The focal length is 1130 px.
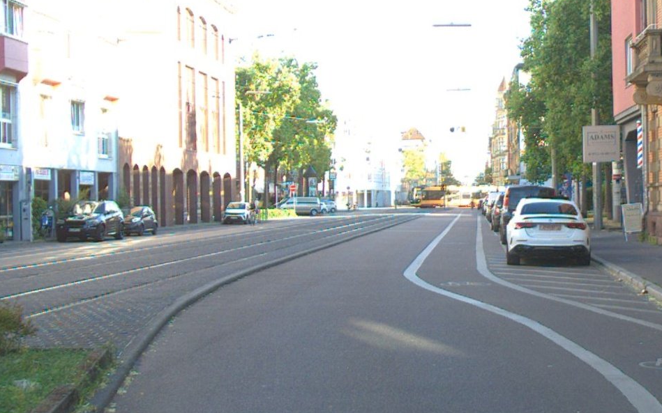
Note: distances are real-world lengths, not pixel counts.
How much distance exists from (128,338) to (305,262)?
1534 cm

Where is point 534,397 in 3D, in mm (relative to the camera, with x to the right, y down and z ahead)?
(1606, 1443, 8802)

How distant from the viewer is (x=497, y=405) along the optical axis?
8.48m

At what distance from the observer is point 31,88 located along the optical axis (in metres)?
51.0

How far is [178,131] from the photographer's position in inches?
2983

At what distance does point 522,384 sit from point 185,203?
68.1 metres

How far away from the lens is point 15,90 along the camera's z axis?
49204 mm

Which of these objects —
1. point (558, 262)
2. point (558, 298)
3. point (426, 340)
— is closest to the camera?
point (426, 340)

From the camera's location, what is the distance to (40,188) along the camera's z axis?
60.1m

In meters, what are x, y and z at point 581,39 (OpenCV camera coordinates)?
(11.52, -7.36, 50.94)

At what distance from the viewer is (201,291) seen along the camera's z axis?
18114mm

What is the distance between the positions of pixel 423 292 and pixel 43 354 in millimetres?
9745

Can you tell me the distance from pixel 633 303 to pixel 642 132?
18889 millimetres

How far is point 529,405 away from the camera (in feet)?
27.9

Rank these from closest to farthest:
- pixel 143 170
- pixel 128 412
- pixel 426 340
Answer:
pixel 128 412
pixel 426 340
pixel 143 170

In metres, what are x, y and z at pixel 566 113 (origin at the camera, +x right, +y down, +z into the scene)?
(10.58, -4.01, 49.85)

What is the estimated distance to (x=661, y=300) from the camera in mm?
17123

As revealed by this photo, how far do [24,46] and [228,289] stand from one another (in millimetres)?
32309

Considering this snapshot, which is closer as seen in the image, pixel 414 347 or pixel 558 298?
pixel 414 347

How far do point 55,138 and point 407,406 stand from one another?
47.3 meters

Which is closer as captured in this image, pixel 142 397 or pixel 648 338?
pixel 142 397

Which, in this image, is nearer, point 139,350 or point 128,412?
point 128,412

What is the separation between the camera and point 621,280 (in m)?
20.8
